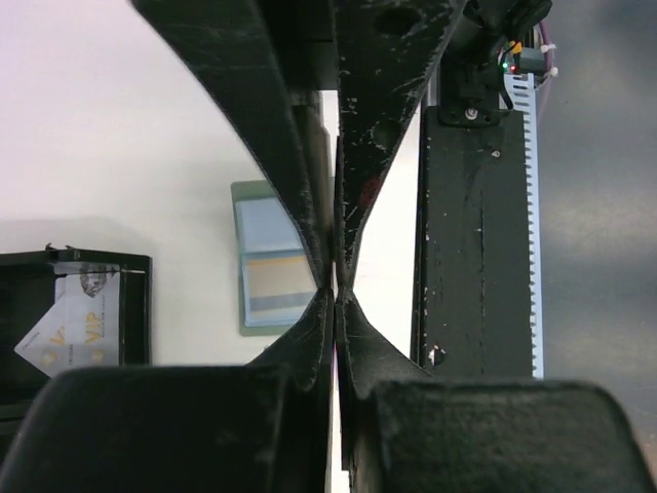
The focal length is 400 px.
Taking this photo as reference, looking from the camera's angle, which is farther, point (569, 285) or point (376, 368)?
point (569, 285)

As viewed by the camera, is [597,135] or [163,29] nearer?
[163,29]

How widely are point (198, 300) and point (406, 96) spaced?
346 millimetres

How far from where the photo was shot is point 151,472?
2.9 cm

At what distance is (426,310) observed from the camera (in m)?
0.410

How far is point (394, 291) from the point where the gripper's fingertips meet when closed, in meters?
0.271

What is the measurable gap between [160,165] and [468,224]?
326 mm

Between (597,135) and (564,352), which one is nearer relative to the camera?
(564,352)

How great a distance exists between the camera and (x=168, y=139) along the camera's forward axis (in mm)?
409

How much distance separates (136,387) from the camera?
3.3 centimetres

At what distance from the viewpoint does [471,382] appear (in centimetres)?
3.3

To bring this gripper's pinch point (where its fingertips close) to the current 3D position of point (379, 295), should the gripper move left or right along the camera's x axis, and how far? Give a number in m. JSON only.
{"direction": "right", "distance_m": 0.045}

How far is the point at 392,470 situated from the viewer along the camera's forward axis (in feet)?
0.097

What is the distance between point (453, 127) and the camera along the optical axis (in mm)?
445

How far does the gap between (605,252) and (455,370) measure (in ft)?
0.721

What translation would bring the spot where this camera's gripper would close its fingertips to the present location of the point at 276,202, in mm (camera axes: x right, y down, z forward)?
(-51, -58, 206)

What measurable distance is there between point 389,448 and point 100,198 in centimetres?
43.5

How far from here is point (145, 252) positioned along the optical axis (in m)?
0.388

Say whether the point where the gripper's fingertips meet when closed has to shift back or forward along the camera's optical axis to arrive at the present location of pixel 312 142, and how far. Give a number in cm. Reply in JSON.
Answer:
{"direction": "back", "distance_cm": 4.3}

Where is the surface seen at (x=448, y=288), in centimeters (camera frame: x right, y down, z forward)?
(11.9, 4.2, 41.6)

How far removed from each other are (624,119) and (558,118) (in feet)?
0.280

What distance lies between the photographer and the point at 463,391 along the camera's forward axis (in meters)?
0.033

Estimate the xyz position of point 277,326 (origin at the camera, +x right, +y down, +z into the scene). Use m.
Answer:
(-0.055, 0.077, 0.393)

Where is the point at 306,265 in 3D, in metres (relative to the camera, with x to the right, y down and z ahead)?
(-0.027, 0.018, 0.393)

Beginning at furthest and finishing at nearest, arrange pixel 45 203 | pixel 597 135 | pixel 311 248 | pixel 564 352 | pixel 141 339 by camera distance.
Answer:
1. pixel 597 135
2. pixel 564 352
3. pixel 45 203
4. pixel 141 339
5. pixel 311 248

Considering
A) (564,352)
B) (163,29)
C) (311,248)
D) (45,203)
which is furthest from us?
(564,352)

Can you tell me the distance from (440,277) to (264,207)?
19.5 cm
